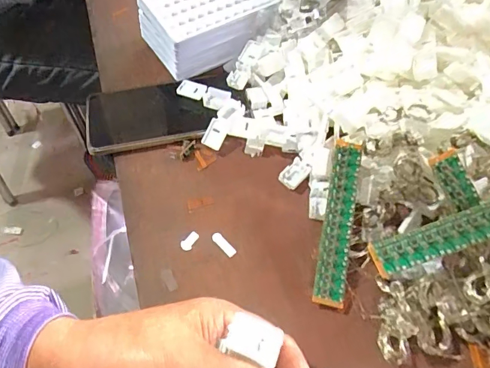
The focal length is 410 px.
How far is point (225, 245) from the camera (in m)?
0.34
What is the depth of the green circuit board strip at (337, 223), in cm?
32.3
